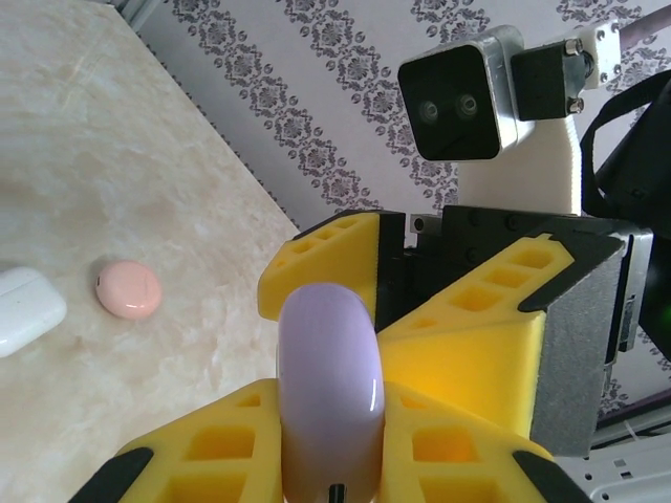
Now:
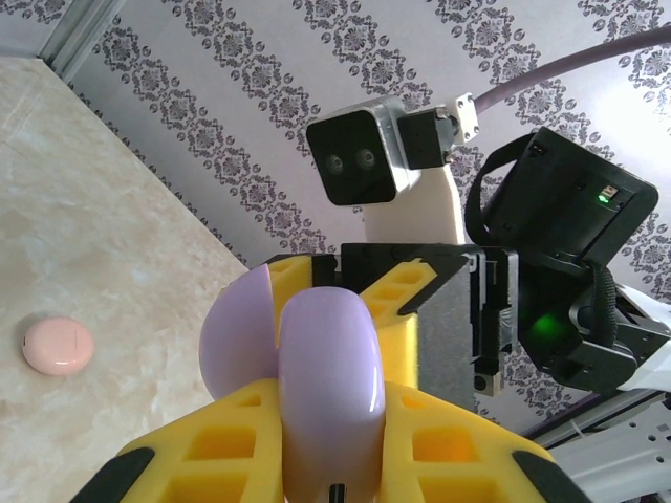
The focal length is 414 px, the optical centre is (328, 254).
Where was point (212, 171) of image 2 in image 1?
[272, 132]
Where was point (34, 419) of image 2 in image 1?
[106, 358]
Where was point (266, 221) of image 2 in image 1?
[323, 187]
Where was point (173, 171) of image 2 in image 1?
[233, 129]
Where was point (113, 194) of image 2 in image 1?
[178, 146]
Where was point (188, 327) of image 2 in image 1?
[246, 285]
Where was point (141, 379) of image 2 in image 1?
[202, 332]
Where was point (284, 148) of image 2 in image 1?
[349, 111]
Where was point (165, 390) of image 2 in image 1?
[224, 345]
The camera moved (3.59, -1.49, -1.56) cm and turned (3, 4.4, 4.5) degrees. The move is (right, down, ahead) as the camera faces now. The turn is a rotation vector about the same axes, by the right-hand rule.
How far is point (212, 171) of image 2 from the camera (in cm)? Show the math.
In image 1: (272, 132)
Lens distortion: small
With the camera's turn undone = (272, 132) rotated by (-3, -4.4, -4.5) degrees = (232, 160)
Parallax in x = 232 - 212 = 20 px
Pixels from centre = 232 - 328 = -96 px
Depth = (focal length * move right - pixels from centre * move ahead) / parallax = (414 * 3.59 - (-96) * (-1.56)) / 20 = (1486.26 - 149.76) / 20 = 1336.5 / 20 = 66.8 cm
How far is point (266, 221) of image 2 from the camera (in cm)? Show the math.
In image 1: (323, 187)
Lens distortion: small
With the camera's turn undone = (323, 187) rotated by (-3, -4.4, -4.5) degrees = (287, 211)
Parallax in x = 287 - 266 = 21 px
Pixels from centre = 287 - 328 = -41 px
Depth = (focal length * move right - pixels from centre * move ahead) / parallax = (414 * 3.59 - (-41) * (-1.56)) / 21 = (1486.26 - 63.96) / 21 = 1422.3 / 21 = 67.7 cm
